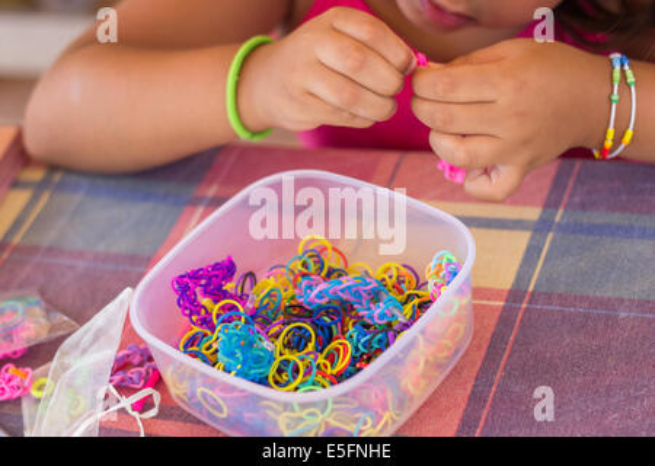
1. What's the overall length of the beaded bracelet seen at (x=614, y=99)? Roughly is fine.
2 inches.
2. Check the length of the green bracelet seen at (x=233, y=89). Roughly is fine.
2 inches.
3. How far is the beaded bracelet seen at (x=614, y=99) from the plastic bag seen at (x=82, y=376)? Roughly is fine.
12 inches.
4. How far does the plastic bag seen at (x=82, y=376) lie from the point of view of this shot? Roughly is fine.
22 inches.
